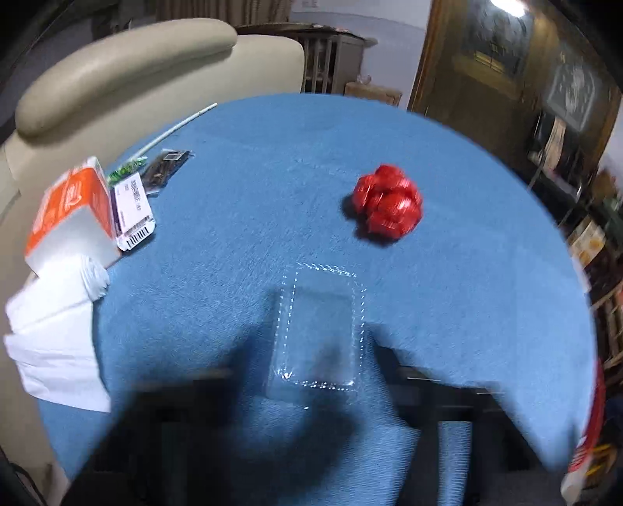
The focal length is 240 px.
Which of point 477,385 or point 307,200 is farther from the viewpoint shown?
point 307,200

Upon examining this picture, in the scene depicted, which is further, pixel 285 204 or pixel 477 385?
pixel 285 204

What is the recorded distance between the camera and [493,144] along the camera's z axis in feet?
5.44

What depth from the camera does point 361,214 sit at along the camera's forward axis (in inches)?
8.73

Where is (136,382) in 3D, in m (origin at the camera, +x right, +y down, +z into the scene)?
(-0.120, 0.080, 0.119)

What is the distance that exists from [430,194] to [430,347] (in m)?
0.19

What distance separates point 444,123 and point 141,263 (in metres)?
2.66

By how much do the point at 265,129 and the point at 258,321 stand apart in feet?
1.03

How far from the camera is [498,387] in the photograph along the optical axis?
12.9cm

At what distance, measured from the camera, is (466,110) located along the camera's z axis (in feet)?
5.21

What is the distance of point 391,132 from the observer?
367mm

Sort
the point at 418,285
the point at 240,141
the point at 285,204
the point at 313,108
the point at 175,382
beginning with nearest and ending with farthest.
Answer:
the point at 175,382 → the point at 418,285 → the point at 285,204 → the point at 240,141 → the point at 313,108

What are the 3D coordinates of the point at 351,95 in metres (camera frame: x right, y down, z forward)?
(0.352, -1.483, 1.658)

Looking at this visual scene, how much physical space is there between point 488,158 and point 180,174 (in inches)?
24.24

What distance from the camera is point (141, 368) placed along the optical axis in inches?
4.92

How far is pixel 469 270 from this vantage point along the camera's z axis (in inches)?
7.65

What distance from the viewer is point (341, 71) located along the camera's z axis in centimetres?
143.7
